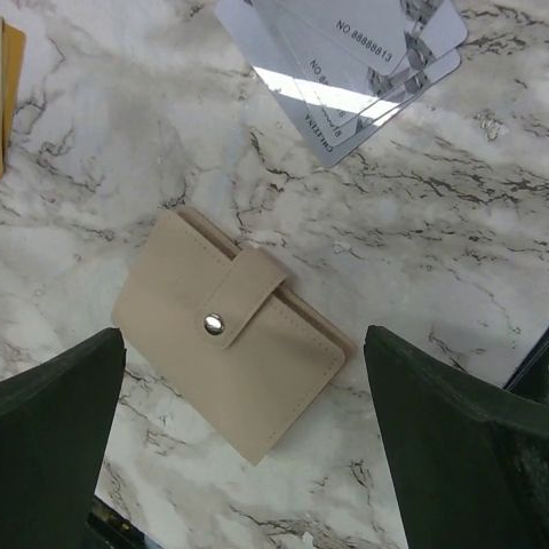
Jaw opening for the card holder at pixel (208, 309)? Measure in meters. I'd put it at 0.105 m.
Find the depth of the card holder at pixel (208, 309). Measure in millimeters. 202 mm, roughly.
